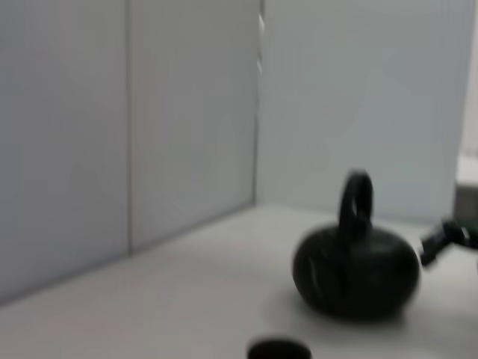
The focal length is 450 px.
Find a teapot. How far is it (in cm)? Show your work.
Location: (355, 273)
Endpoints: (321, 228), (411, 293)
Size in pixels = √((411 − 321)² + (293 − 228)²) = 111 px
Physical size ≈ 11.1 cm
Distance = focal length × physical size / size in pixels = 450 × 11.1 / 111 = 45.0 cm
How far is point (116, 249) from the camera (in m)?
0.656
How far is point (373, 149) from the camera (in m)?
0.896
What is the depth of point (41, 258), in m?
0.547
